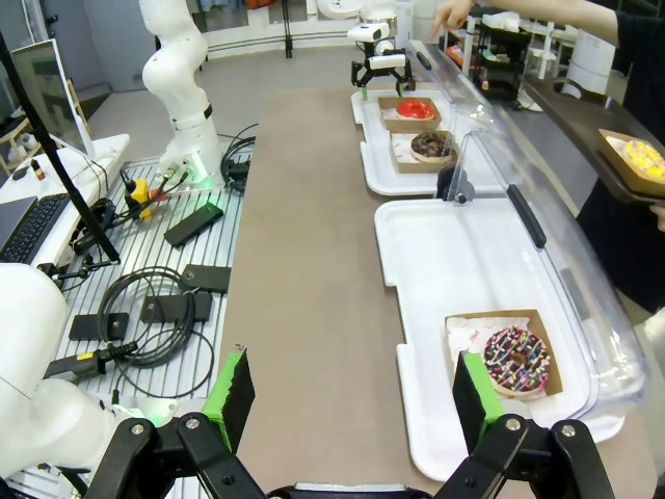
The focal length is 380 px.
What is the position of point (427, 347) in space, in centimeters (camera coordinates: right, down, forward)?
(12.7, 11.9, 48.2)

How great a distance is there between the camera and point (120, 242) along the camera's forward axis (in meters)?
0.869

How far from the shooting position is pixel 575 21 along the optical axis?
0.563 metres

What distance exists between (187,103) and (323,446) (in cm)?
80.2

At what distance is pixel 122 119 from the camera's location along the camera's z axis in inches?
125.61

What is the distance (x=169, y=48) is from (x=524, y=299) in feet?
2.862

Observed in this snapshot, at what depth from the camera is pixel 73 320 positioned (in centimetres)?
69.2

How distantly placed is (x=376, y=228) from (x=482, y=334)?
24.1 centimetres

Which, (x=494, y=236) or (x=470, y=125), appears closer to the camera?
(x=470, y=125)

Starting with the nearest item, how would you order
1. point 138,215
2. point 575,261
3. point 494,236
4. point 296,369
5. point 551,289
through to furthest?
point 575,261
point 296,369
point 551,289
point 494,236
point 138,215

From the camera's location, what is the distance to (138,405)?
1.886 feet

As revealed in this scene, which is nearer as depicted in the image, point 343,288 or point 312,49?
point 343,288

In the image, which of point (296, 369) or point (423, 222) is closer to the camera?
point (296, 369)

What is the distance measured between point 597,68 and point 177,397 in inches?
135.54

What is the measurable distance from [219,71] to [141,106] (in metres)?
0.919

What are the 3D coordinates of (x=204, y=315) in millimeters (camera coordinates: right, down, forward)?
(-250, 112, 704)

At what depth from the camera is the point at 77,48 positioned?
3.366 m

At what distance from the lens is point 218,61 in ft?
12.629

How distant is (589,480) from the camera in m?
0.064

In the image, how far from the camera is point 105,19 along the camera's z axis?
9.996 ft

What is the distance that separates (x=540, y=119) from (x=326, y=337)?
3.103 metres

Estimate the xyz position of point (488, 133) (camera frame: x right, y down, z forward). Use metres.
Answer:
(0.230, -0.183, 0.502)

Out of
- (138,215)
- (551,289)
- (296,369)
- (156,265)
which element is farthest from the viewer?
(138,215)
